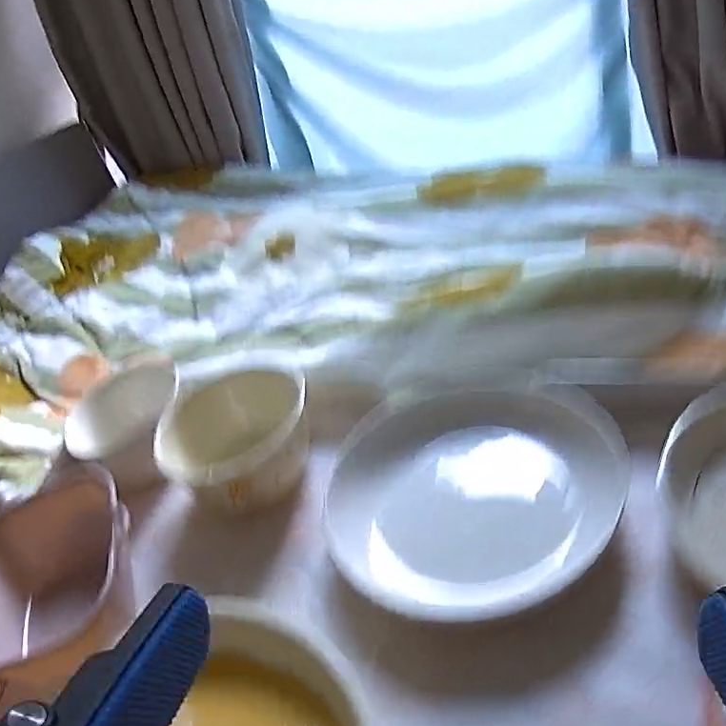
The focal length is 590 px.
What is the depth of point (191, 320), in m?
1.02
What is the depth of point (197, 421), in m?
0.43
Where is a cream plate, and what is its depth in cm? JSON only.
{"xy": [466, 505], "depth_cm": 38.4}
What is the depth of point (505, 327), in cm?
74.8
